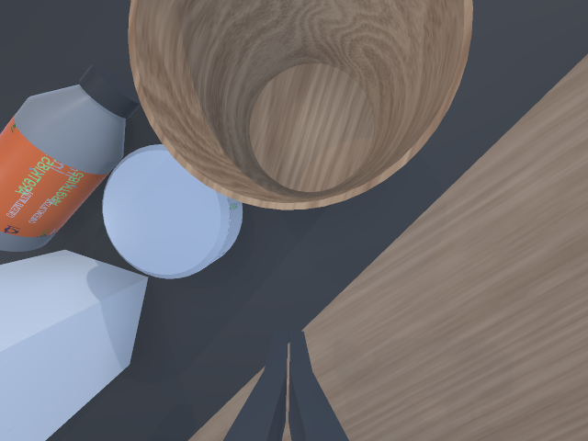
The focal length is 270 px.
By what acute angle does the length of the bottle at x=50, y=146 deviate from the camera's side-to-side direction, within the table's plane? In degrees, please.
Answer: ~43°.
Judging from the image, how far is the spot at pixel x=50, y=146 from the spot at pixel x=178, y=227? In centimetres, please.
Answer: ~8.1 cm.
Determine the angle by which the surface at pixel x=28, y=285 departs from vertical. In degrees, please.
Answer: ~0°.
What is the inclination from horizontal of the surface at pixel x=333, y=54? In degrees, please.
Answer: ~88°.
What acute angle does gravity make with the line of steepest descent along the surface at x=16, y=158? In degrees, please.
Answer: ~81°.
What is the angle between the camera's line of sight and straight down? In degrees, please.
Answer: ~9°.
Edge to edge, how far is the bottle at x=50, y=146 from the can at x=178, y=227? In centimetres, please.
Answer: ~0.8 cm.
